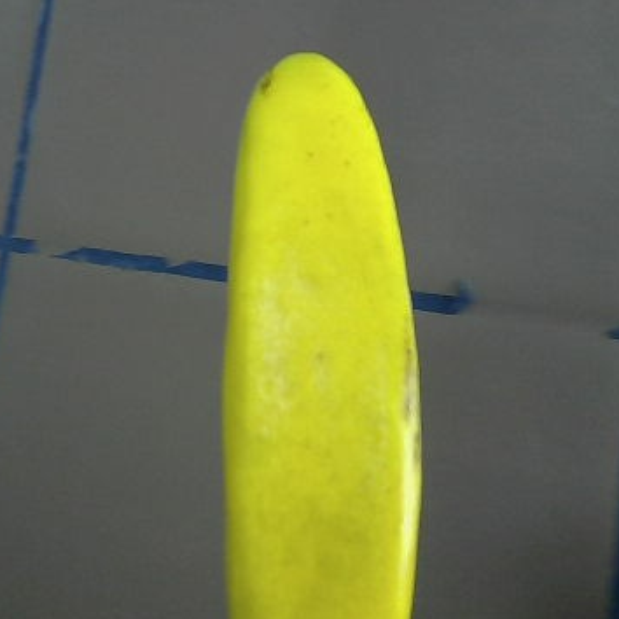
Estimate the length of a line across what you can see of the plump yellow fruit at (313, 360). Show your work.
True size ≈ 2.9 cm
Edges: (226, 360), (417, 360)
Apparent size = 417 - 226 = 191 px
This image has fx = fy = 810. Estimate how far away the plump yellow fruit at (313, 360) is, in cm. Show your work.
Distance from the camera = focal length × true size / apparent size = 810 × 2.9 / 191 = 12.3 cm
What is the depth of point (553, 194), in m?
0.425
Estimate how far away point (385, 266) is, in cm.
12.5
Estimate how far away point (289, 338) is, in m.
0.118
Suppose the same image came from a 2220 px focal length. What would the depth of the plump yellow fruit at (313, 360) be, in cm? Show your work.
Distance from the camera = focal length × true size / apparent size = 2220 × 2.9 / 191 = 33.7 cm
